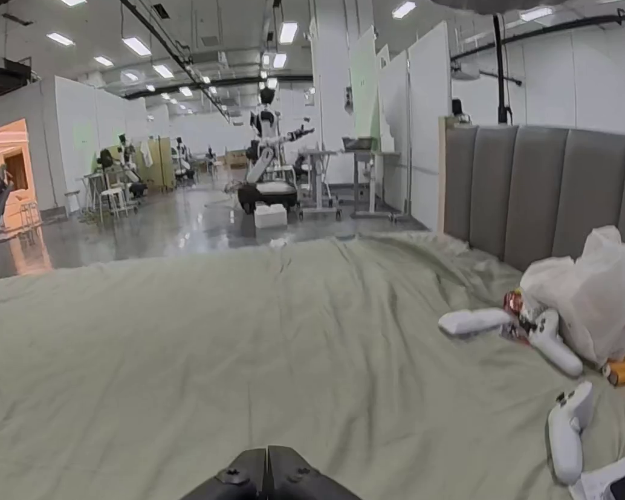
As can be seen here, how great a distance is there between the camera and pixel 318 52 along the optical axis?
527.9cm

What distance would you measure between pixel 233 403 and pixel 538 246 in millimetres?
700

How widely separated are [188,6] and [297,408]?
7.858m

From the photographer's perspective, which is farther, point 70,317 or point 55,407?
point 70,317

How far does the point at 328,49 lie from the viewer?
528.1cm

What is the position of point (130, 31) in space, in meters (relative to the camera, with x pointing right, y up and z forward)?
(-3.478, 4.632, 5.498)

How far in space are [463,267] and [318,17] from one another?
5.999 metres

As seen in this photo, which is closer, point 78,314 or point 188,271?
point 78,314

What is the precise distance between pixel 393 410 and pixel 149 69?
7.924m

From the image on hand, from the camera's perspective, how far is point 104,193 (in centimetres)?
470.2

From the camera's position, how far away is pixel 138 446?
0.947 feet

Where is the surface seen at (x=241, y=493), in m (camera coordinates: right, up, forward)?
(-0.016, -0.057, 0.066)

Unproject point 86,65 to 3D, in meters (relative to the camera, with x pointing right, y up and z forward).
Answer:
(-4.577, 4.146, 5.624)

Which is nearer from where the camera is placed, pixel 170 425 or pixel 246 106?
pixel 170 425

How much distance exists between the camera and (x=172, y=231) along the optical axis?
3605 mm

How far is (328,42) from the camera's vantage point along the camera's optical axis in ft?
17.254

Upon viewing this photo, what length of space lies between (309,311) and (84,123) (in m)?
7.218

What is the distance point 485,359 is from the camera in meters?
0.443

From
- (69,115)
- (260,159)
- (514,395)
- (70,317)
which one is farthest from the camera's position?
(69,115)

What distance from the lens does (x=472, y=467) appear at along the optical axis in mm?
270

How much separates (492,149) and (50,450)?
3.430 ft

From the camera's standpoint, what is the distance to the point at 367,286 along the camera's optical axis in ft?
2.254

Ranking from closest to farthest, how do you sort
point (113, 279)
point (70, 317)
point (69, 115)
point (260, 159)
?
point (70, 317), point (113, 279), point (260, 159), point (69, 115)
